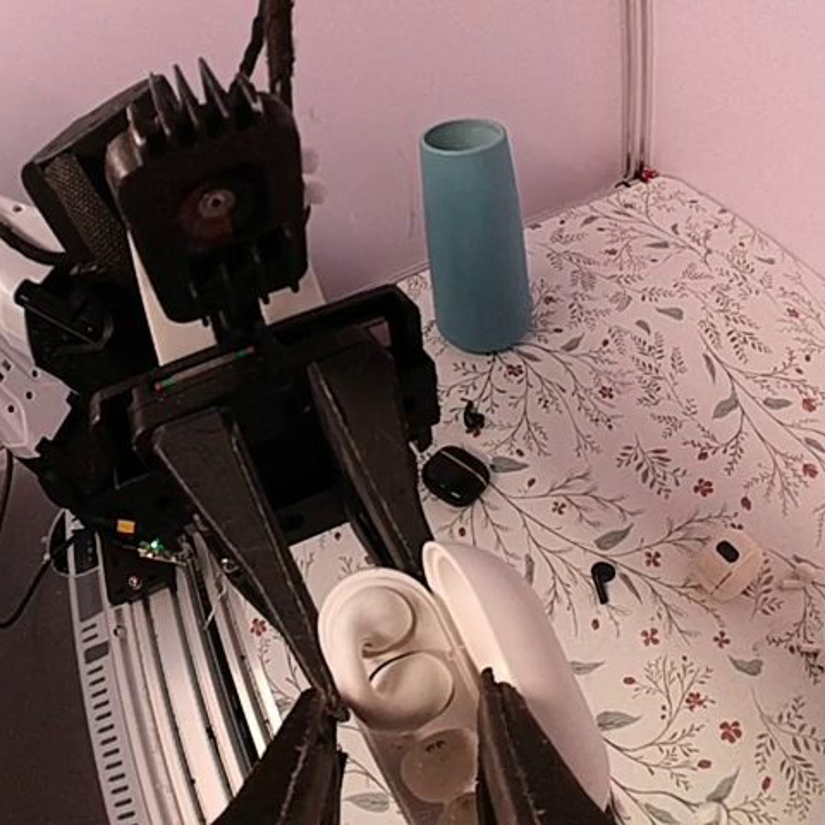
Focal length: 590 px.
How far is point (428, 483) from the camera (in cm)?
47.7
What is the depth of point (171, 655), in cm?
43.0
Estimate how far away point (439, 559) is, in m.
0.103
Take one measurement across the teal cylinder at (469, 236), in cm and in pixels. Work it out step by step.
Physical size ≈ 8.3 cm
Edge pixels: (428, 242), (522, 230)
Apparent size = sqrt((522 - 428)^2 + (242 - 230)^2) = 95 px
